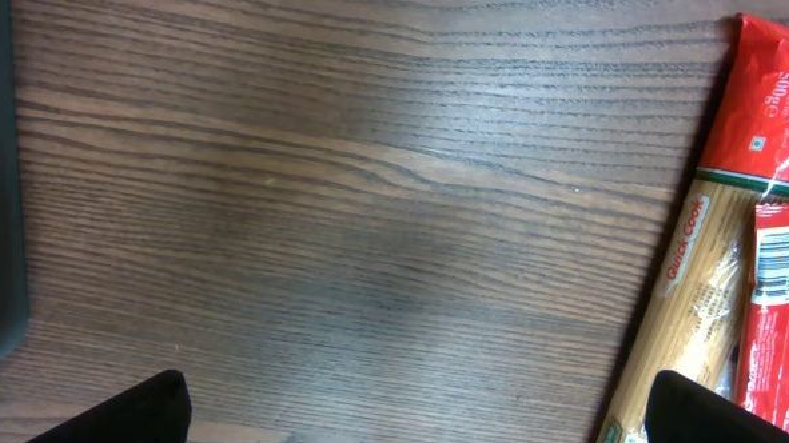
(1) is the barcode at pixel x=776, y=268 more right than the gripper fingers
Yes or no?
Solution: yes
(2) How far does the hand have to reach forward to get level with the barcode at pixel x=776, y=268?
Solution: around 8.2 centimetres
